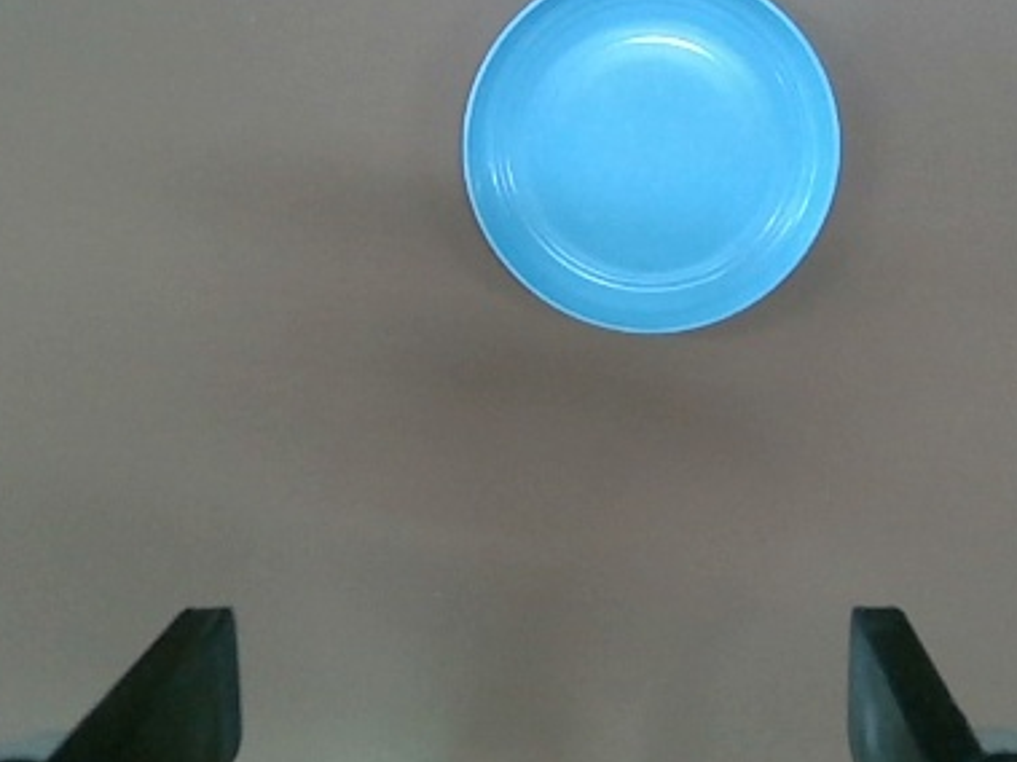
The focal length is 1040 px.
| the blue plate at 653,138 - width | 19 cm. |
